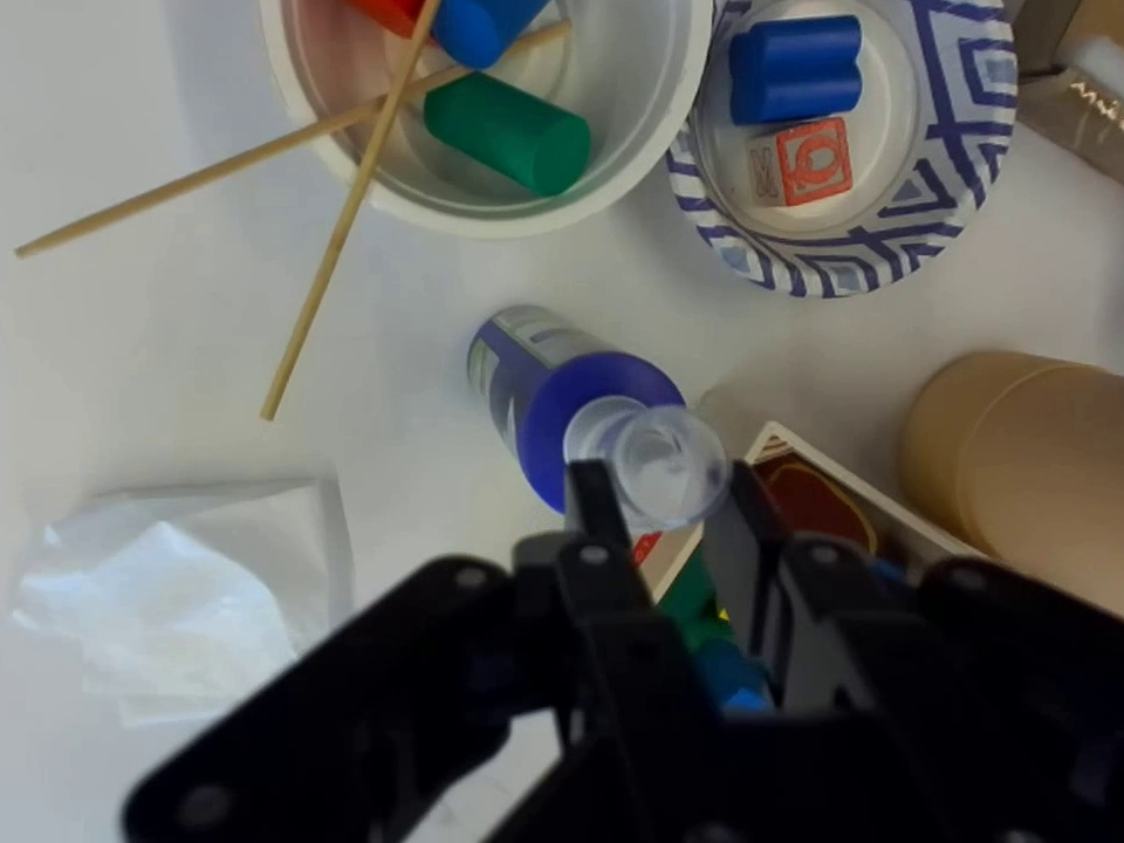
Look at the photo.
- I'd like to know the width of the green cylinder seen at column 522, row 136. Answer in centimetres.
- 3 cm
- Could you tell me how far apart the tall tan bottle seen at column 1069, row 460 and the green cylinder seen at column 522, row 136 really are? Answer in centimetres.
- 24 cm
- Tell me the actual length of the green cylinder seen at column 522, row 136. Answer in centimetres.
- 7 cm
